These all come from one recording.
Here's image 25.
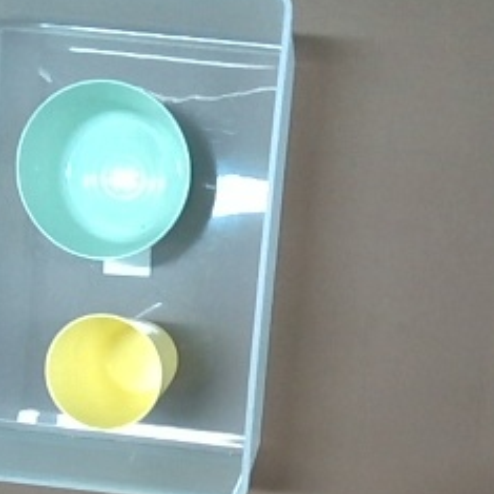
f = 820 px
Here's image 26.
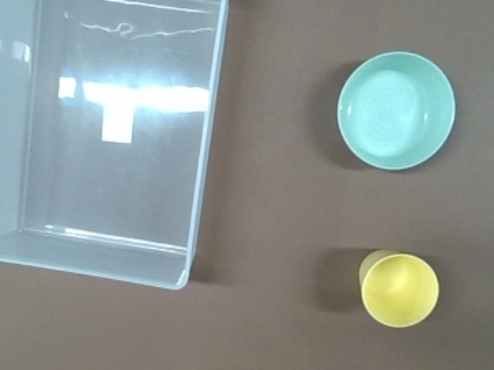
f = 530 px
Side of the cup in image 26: right.
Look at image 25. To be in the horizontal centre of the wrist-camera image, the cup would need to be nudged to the right.
